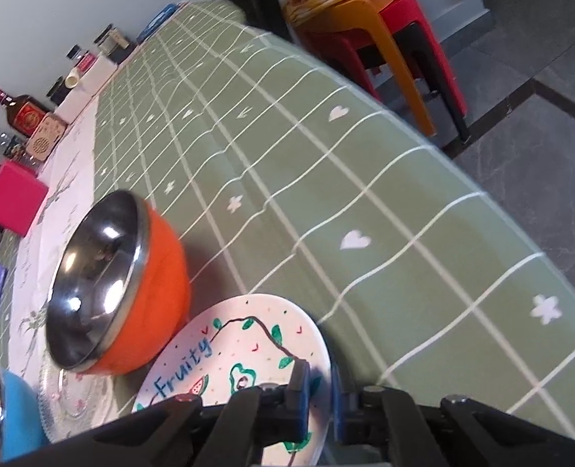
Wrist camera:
Pixel (192, 243) is how far from the camera? A rough figure will do. 287 mm
From this vantage point, how far off is pixel (322, 217)? A rough figure will do. 225 mm
What's the additional depth of pixel (457, 8) compared with pixel (30, 304)? A rough figure will do. 651 mm
Compute the norm of the vector from pixel (322, 217) to pixel (192, 243). A rough figure will do. 113 mm
Tell me how much more distant pixel (267, 158) is than pixel (131, 208). A rough figure will do. 42 mm
